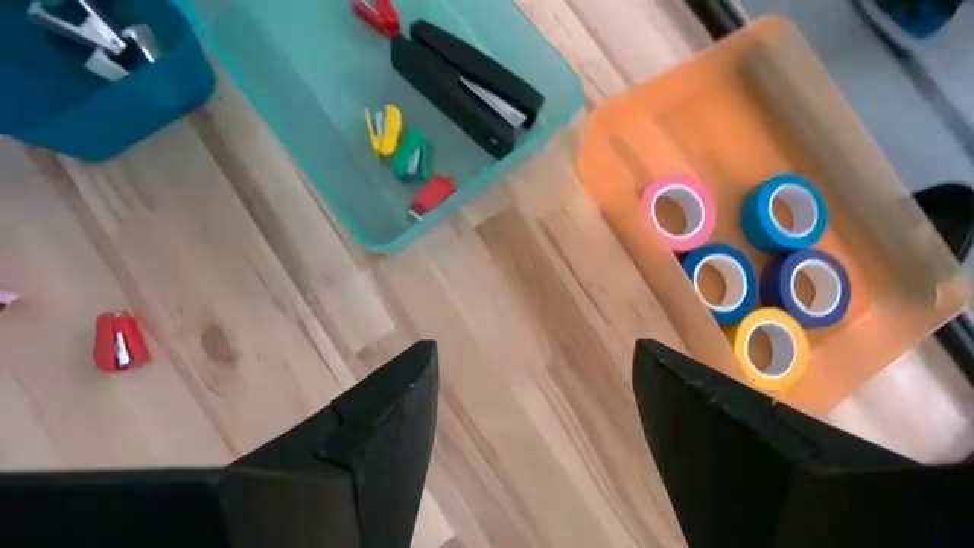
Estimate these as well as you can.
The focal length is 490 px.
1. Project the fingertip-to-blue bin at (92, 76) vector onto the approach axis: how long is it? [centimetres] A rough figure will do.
29 centimeters.
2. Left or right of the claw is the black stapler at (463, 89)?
Left.
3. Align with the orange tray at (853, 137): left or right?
Right.
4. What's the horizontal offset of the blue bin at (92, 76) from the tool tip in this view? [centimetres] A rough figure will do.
31 centimeters to the left.
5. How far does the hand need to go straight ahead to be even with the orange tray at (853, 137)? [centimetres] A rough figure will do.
30 centimeters.
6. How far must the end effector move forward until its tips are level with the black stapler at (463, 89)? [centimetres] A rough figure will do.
30 centimeters.
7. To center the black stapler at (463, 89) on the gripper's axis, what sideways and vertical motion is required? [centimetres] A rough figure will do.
3 centimeters to the left; 6 centimeters up.
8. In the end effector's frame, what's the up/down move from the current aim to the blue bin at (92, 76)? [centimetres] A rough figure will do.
7 centimeters up.
